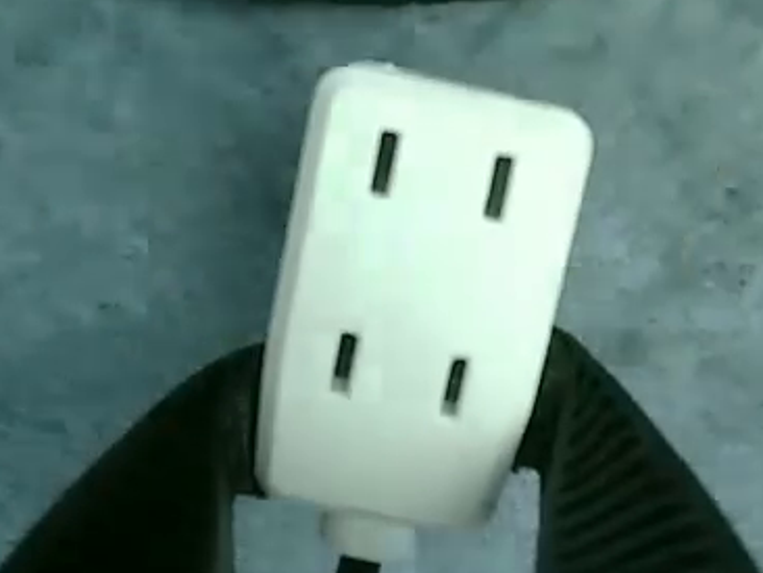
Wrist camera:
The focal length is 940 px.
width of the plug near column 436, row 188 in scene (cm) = 3
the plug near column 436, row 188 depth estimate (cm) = 11
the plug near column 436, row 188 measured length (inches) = 2
